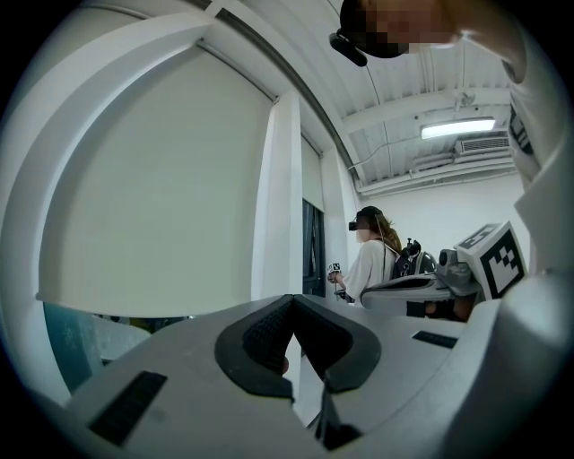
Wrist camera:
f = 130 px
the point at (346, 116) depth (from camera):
1191 mm
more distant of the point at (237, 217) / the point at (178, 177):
The point at (237, 217)
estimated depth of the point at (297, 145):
647 mm
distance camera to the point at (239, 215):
544 mm
